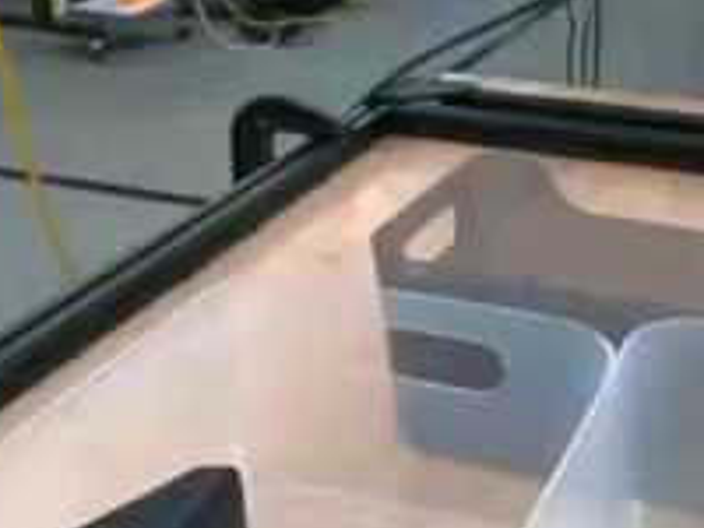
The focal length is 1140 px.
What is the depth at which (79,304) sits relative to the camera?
1.792 ft

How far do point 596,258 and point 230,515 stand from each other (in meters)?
0.419

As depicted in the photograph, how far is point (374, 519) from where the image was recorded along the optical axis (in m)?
0.409

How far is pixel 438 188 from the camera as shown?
492mm

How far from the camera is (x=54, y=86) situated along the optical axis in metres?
4.180

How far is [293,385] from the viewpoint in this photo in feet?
1.464

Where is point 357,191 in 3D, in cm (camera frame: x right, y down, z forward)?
(0.6, -4.4, 71.5)

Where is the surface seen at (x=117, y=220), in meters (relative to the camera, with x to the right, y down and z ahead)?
(-0.581, -0.109, 3.037)

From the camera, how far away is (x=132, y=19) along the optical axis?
15.519 ft

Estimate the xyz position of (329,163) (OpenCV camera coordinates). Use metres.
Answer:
(-0.012, -0.064, 0.745)

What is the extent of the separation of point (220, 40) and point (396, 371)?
4.486m

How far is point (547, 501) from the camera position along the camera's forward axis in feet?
0.911

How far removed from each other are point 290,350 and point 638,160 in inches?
15.22

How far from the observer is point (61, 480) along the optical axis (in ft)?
1.168

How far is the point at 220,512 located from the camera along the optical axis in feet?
0.331
